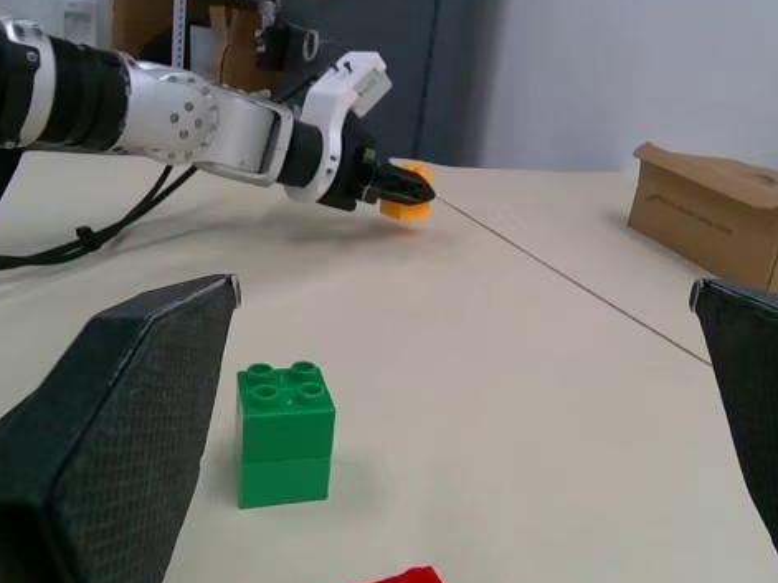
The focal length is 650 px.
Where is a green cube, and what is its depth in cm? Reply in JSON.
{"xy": [288, 431], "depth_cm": 22.0}
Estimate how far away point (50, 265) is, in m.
0.389
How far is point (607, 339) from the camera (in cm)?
40.0
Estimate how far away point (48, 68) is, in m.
0.318
